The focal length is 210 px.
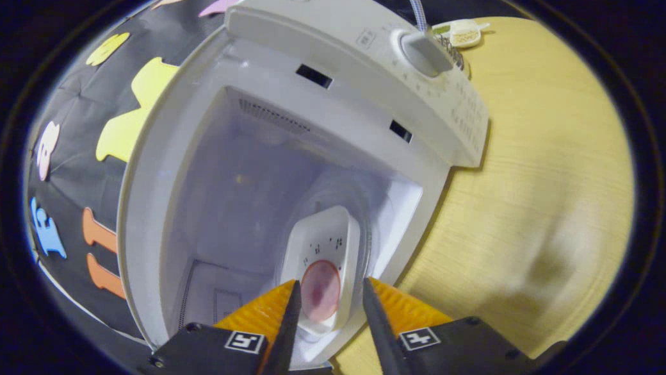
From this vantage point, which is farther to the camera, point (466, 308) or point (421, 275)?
point (421, 275)

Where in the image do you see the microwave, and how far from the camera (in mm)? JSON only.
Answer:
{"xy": [320, 119], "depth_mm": 119}

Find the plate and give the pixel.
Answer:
[323,266]

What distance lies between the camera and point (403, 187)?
0.613ft

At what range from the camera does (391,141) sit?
0.147 m

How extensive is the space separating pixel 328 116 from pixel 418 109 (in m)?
0.063

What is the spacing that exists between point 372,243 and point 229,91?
0.187m

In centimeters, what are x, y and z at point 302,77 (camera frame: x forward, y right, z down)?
(10.7, -1.7, -7.7)

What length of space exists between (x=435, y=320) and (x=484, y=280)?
0.361ft

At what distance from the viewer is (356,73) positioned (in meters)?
0.107

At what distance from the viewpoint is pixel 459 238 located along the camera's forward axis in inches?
6.84

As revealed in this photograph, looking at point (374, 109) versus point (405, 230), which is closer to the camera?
point (374, 109)

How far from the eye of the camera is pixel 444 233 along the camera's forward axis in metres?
0.190

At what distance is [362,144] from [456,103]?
9.2cm

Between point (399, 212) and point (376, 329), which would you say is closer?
point (376, 329)

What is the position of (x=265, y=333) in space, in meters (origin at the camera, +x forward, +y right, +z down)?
(0.063, -0.028, 0.070)

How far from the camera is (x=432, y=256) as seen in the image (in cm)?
18.8

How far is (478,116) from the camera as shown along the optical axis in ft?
0.492

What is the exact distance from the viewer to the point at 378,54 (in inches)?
3.66
